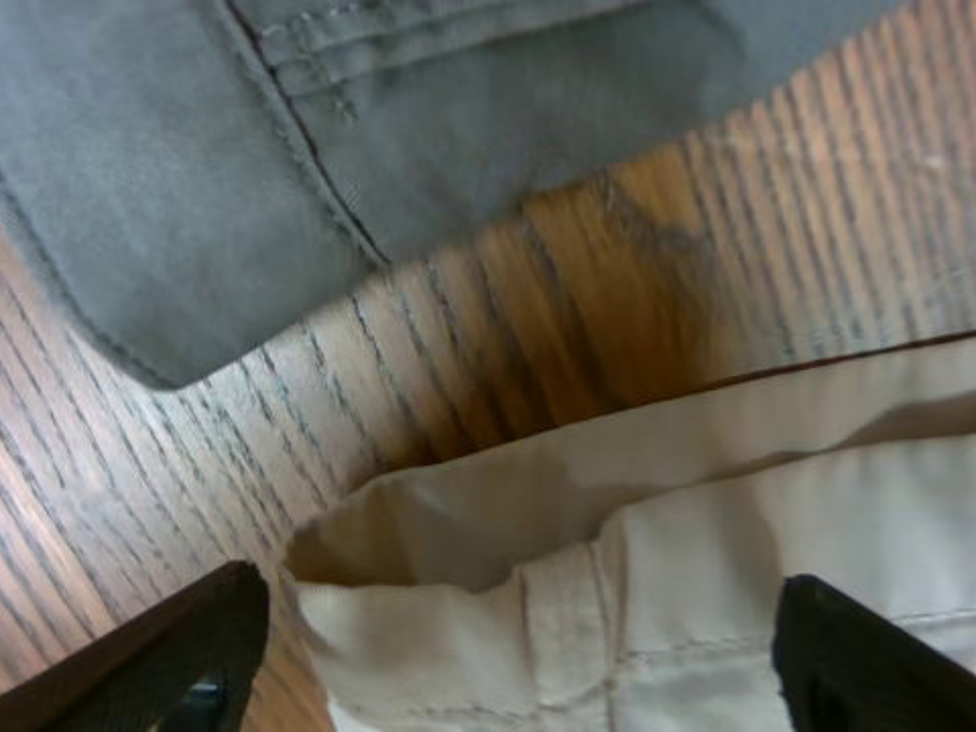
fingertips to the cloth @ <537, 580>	0.6 cm
